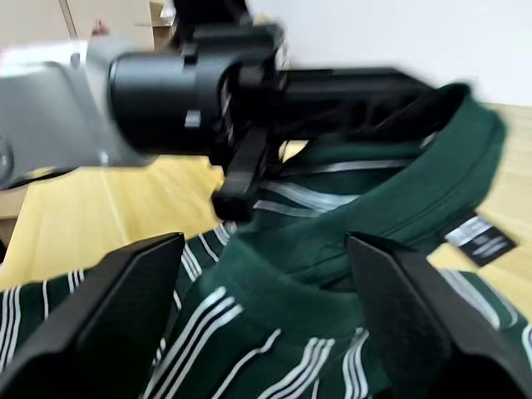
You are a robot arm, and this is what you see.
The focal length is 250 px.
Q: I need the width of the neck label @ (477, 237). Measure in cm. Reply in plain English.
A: The neck label @ (477, 237) is roughly 1.8 cm across.
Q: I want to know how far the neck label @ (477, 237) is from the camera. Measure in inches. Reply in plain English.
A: Along the camera's viewing axis, the neck label @ (477, 237) is 3.7 in out.
